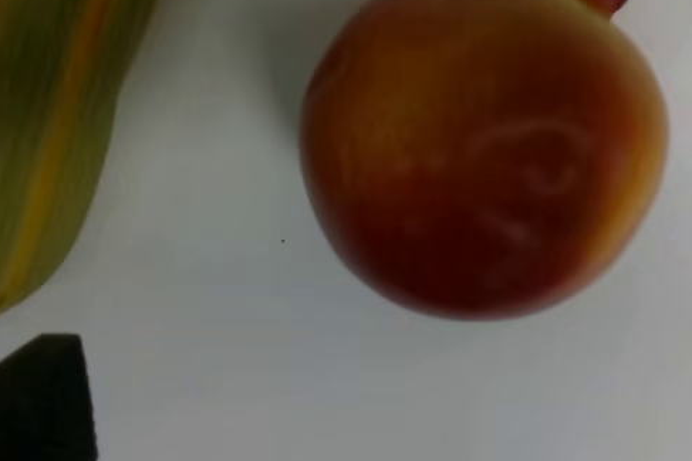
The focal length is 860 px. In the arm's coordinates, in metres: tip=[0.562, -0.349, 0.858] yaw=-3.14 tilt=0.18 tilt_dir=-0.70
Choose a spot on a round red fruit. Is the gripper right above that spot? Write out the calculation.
Round red fruit: pixel (483, 139)
Where the gripper would land: (446, 268)
Offset right in the picture ≈ 0.006 m
Offset up in the picture ≈ 0.025 m
Picture right, in the arm's axes = (cos(yaw), sin(yaw)) = (cos(-3.14), sin(-3.14)) = (-1.000, -0.002)
Picture up, in the arm's axes = (-sin(yaw), cos(yaw)) = (0.002, -1.000)
Move = offset right * picture right + offset up * picture up = 0.006 * (-1.000, -0.002) + 0.025 * (0.002, -1.000) = (-0.006, -0.025) m
Goal = tip + move = (0.562, -0.349) + (-0.006, -0.025) = (0.556, -0.374) m
Distance to move = sqrt((-0.006)^2 + (-0.025)^2) = 0.026 m
Lined up (within 0.02 m)? 0.026 >= 0.02, so no
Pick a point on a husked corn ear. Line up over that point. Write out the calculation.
Husked corn ear: pixel (49, 46)
Where the gripper would land: (446, 268)
Offset right in the picture ≈ -0.092 m
Offset up in the picture ≈ 0.034 m
Picture right, in the arm's axes = (cos(yaw), sin(yaw)) = (cos(-3.14), sin(-3.14)) = (-1.000, -0.002)
Picture up, in the arm's axes = (-sin(yaw), cos(yaw)) = (0.002, -1.000)
Move = offset right * picture right + offset up * picture up = -0.092 * (-1.000, -0.002) + 0.034 * (0.002, -1.000) = (0.092, -0.034) m
Goal = tip + move = (0.562, -0.349) + (0.092, -0.034) = (0.654, -0.383) m
Distance to move = sqrt(0.092^2 + (-0.034)^2) = 0.098 m
Lined up before moving (within 0.02 m)? 0.098 >= 0.02, so no
